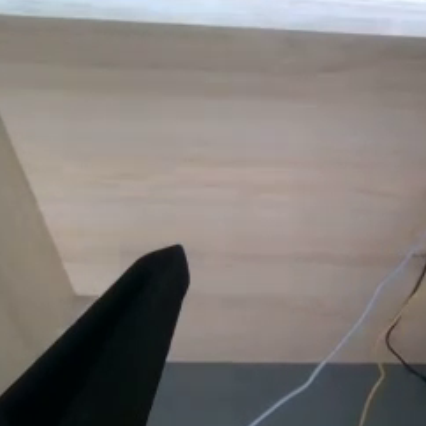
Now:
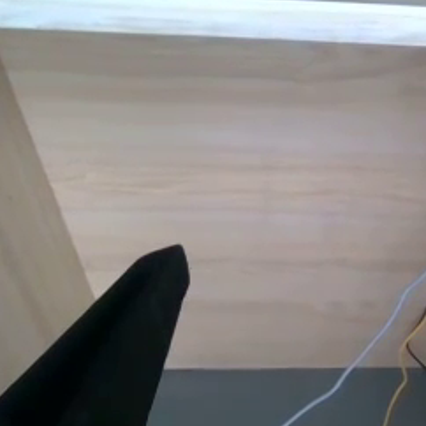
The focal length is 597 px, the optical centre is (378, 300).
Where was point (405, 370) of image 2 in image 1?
[382, 366]
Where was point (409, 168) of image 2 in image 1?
[383, 163]
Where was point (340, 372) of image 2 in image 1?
[314, 366]
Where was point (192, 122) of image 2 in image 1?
[166, 115]
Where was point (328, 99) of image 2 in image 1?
[301, 93]
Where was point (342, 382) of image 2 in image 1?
[315, 377]
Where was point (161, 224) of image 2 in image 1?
[139, 217]
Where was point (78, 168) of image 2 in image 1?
[53, 159]
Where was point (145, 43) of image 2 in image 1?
[117, 35]
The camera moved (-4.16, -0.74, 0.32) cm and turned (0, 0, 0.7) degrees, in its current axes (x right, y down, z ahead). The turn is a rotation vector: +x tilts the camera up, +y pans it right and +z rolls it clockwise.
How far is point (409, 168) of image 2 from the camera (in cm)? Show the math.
In image 1: (383, 163)
Lens distortion: small
Without the rotation = (383, 163) rotated by (0, 0, -0.7) degrees = (381, 163)
Disparity in x = 381 - 409 = -28 px
Pixels from centre = 381 - 378 = 3 px
Depth = (focal length * move right - pixels from centre * move ahead) / disparity = (597 * (-4.16) - 3 * 0.32) / (-28) = (-2483.52 - 0.96) / (-28) = -2484.48 / (-28) = 88.7 cm
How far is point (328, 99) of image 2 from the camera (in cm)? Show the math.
In image 1: (301, 93)
Lens distortion: small
Without the rotation = (301, 93) rotated by (0, 0, -0.7) degrees = (298, 94)
Disparity in x = 298 - 328 = -30 px
Pixels from centre = 298 - 378 = -80 px
Depth = (focal length * move right - pixels from centre * move ahead) / disparity = (597 * (-4.16) - (-80) * 0.32) / (-30) = (-2483.52 - (-25.6)) / (-30) = -2457.92 / (-30) = 81.9 cm
